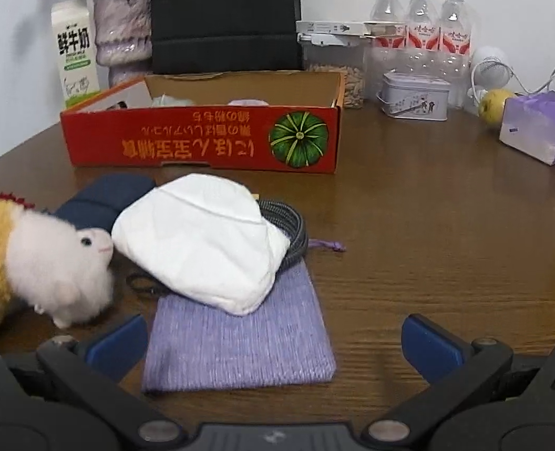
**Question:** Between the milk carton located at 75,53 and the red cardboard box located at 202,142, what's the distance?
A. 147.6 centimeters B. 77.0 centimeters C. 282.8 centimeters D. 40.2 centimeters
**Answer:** D.

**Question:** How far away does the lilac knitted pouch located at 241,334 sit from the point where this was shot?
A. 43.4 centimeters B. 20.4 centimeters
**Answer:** B.

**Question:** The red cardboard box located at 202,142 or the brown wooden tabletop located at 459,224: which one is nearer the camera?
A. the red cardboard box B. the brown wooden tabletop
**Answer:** B.

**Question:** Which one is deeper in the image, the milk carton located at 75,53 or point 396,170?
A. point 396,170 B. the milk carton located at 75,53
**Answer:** B.

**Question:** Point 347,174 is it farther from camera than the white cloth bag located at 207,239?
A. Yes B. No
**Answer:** A.

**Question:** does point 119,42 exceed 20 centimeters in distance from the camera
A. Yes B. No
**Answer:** A.

